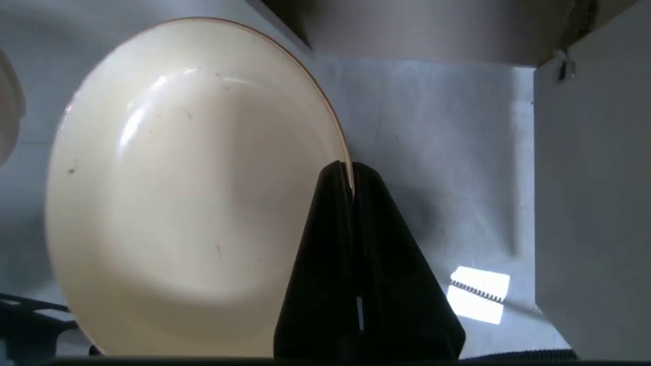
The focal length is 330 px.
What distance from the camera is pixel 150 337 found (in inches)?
6.17

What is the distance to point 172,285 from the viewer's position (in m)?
0.166

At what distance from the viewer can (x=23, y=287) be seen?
587 millimetres

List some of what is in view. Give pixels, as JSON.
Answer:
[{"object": "plate", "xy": [193, 183]}]

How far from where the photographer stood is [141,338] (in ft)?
0.510
